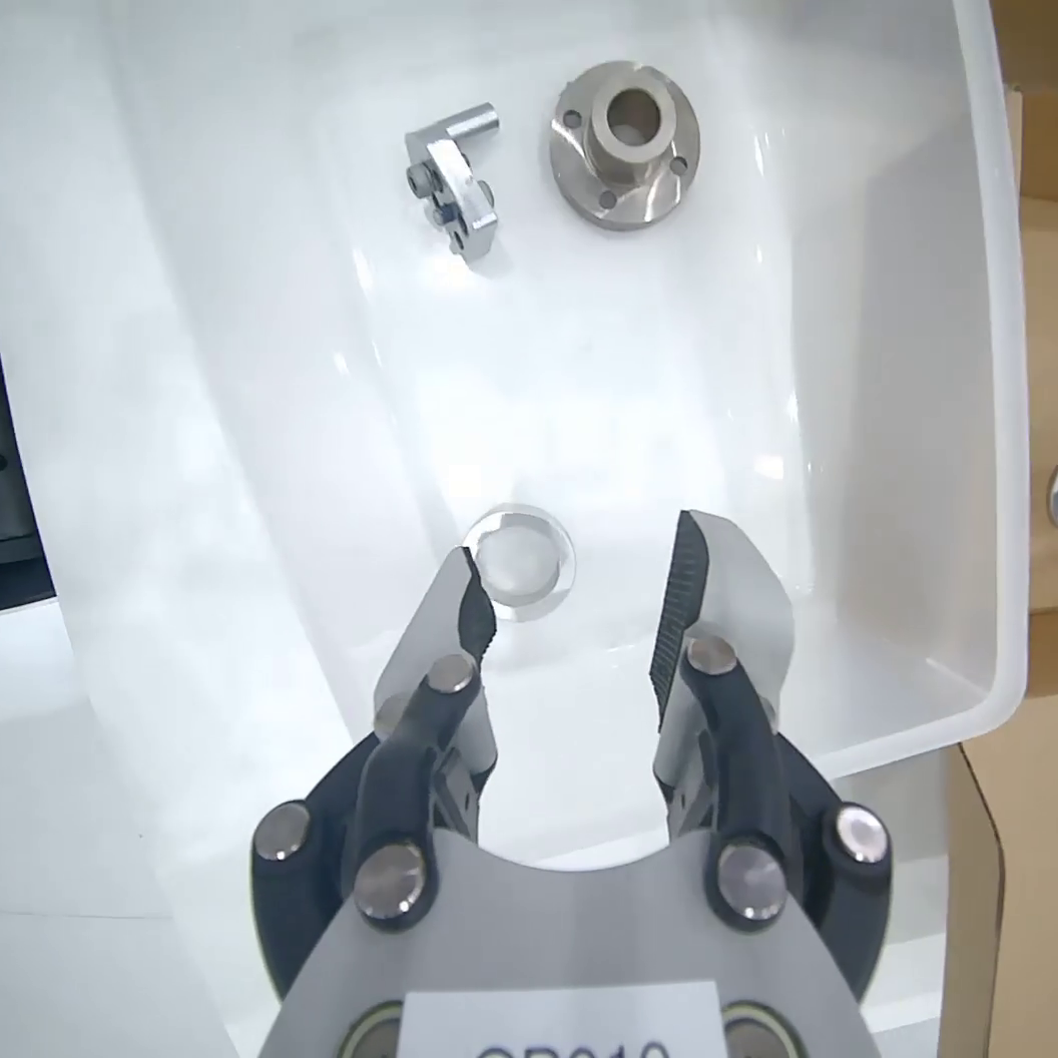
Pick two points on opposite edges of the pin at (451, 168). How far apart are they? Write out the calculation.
Physical span ≈ 4.4 cm
Endpoints: (451, 116), (451, 248)
Span in the image = 248 - 116 = 132 px
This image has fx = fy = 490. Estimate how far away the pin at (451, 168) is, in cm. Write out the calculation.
Distance from the camera = focal length · physical span / span in the image = 490 · 4.4 / 132 = 16.3 cm
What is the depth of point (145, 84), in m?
0.159
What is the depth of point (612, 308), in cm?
19.4
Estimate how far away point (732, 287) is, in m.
0.197
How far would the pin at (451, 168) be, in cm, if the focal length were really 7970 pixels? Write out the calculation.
Distance from the camera = focal length · physical span / span in the image = 7970 · 4.4 / 132 = 265.7 cm
